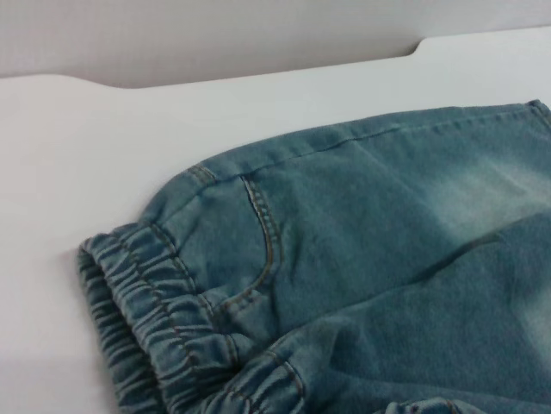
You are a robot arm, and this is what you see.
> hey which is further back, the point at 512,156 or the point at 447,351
The point at 512,156
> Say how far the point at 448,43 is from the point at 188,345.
45.7 centimeters
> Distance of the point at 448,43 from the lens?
56.7 centimeters
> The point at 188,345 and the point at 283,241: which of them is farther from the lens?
The point at 283,241
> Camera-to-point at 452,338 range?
31.2 centimeters
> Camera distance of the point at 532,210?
42.2 centimeters
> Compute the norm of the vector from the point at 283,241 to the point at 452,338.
11.5 centimeters
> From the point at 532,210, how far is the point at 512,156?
5.8 centimeters
